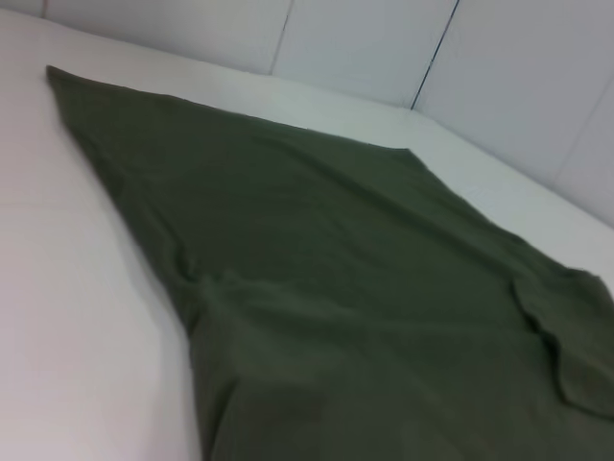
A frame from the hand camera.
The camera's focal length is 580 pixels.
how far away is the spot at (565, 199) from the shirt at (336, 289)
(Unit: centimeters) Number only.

76.2

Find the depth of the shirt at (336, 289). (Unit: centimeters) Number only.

44.3

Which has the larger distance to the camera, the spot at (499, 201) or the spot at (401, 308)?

spot at (499, 201)

